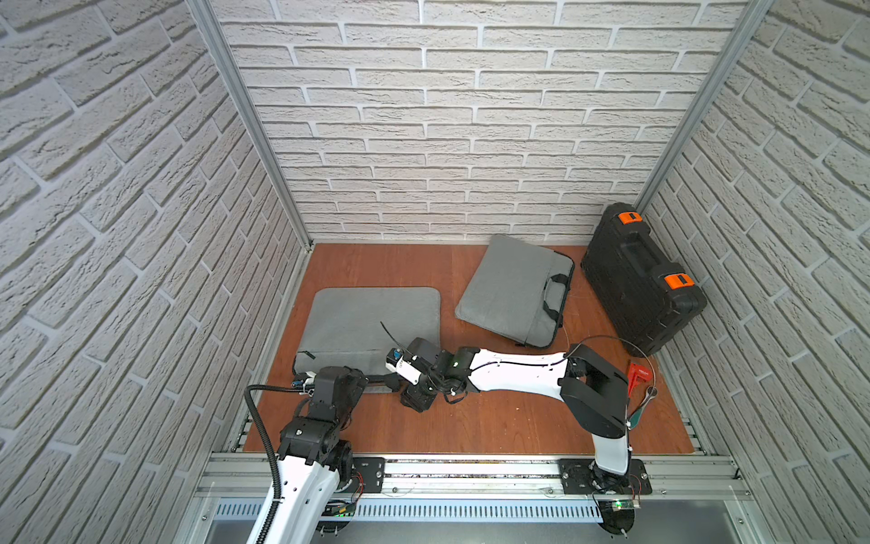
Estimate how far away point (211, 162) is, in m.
0.76
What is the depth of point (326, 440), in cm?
55.4
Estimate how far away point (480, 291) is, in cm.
105.8
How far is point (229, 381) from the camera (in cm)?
84.1
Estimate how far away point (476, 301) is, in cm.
102.6
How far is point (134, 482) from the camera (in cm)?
58.4
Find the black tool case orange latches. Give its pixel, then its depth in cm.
(644, 296), 84.2 cm
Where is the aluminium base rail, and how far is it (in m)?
(233, 476), 0.768 m
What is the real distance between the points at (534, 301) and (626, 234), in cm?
31.7
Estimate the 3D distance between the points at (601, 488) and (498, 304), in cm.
51.5
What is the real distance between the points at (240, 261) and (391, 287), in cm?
43.9
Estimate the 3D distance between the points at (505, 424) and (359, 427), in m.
0.37
